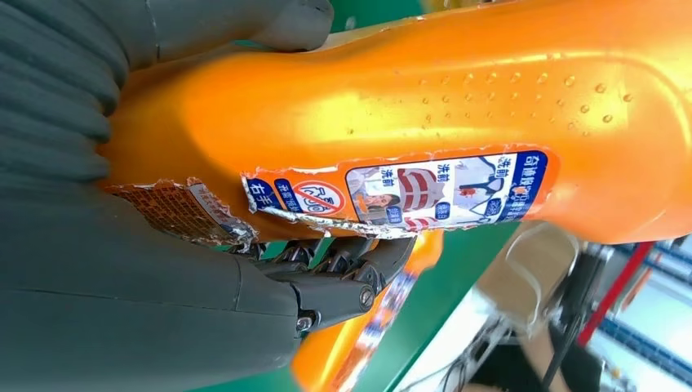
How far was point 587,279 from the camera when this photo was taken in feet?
2.03

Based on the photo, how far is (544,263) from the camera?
0.66 metres

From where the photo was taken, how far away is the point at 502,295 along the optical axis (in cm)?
67.2

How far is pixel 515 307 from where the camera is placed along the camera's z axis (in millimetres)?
658

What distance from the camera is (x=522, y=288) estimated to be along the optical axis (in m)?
0.66

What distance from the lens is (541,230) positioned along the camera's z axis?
2.235ft

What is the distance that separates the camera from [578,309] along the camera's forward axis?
2.038ft

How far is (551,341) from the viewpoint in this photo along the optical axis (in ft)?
2.78

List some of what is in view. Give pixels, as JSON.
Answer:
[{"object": "bottle", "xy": [457, 139]}]
